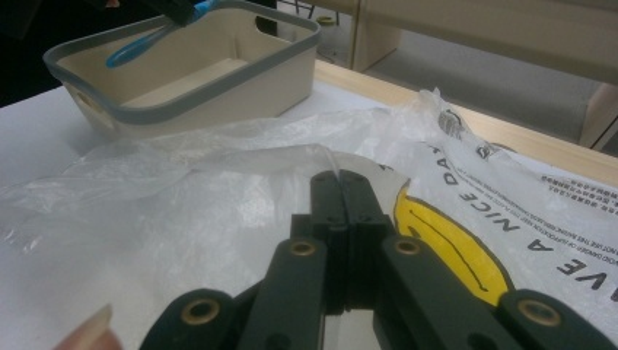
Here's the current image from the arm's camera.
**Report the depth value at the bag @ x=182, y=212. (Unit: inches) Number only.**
11.4

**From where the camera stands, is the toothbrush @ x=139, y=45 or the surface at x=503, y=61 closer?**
toothbrush @ x=139, y=45

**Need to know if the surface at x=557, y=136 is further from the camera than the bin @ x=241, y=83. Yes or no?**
Yes

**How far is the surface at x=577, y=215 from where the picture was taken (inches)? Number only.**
9.2

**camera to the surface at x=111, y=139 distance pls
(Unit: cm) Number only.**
34.3

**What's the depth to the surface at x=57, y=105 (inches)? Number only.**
16.4

